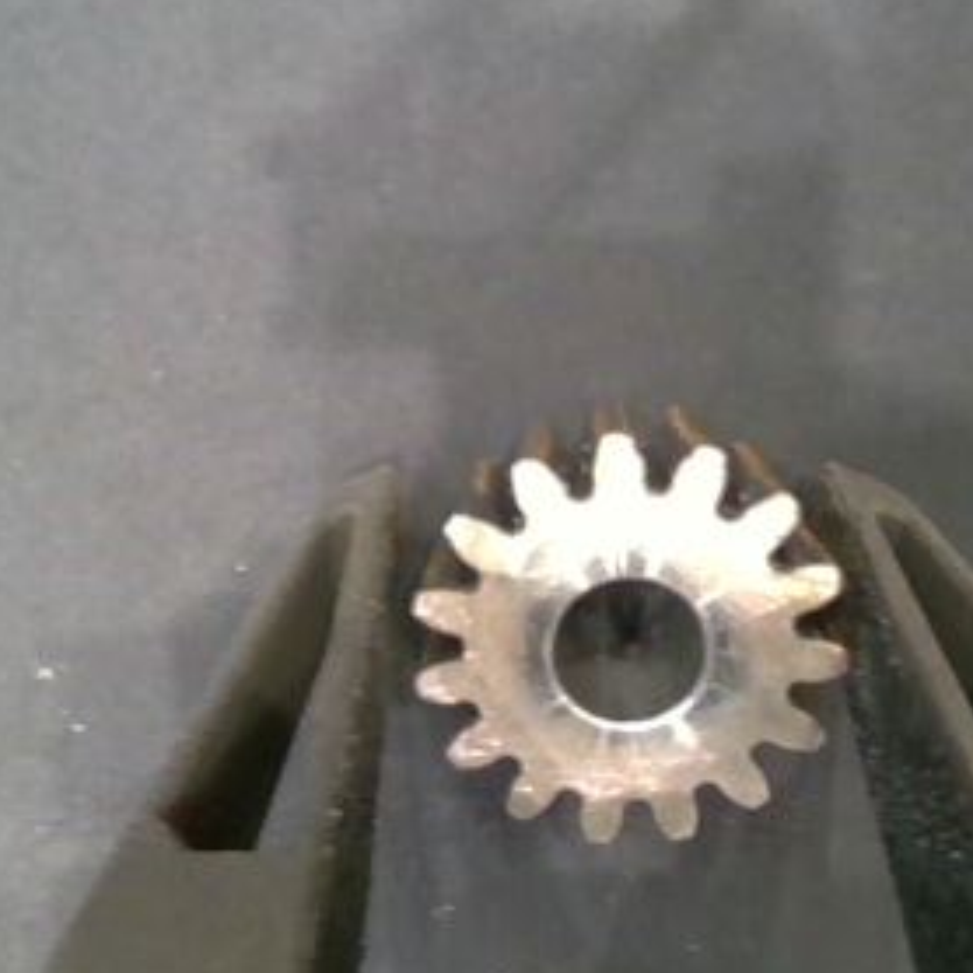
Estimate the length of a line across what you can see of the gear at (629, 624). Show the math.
Real size ≈ 3.8 cm
Endpoints: (621, 431), (637, 799)
Size in pixels = √((637 − 621)² + (799 − 431)²) = 368 px
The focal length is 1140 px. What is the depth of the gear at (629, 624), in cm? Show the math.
Depth = focal length × real size / size in pixels = 1140 × 3.8 / 368 = 11.8 cm
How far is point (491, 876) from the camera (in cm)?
14.7
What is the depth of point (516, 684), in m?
0.116
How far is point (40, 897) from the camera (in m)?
0.153
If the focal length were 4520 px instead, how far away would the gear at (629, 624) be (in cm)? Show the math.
Depth = focal length × real size / size in pixels = 4520 × 3.8 / 368 = 46.7 cm
